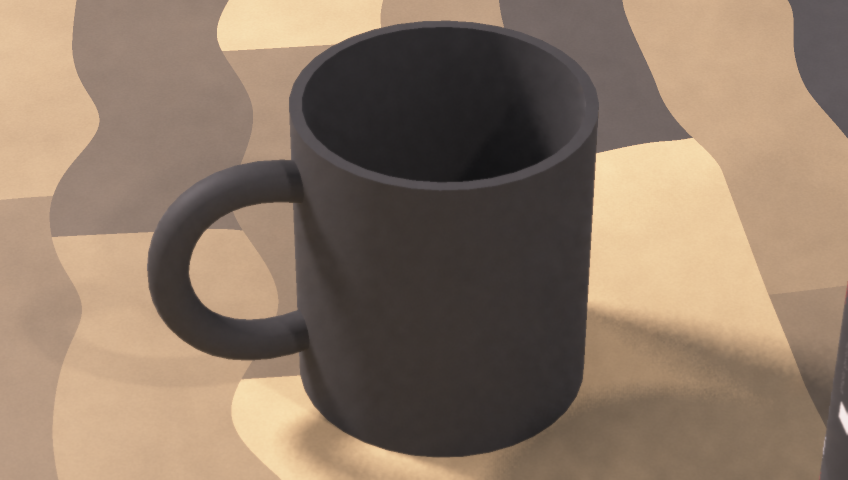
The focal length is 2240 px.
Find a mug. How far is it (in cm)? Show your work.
Pixel: (418, 264)
Edge pixels: (159, 222), (590, 247)
Apparent size = √((590 − 159)² + (247 − 222)²) = 432 px
True size ≈ 10.2 cm
Depth = focal length × true size ÷ apparent size = 2240 × 10.2 ÷ 432 = 52.9 cm
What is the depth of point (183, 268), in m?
0.52
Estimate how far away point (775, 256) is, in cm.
60.4
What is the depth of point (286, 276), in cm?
59.6
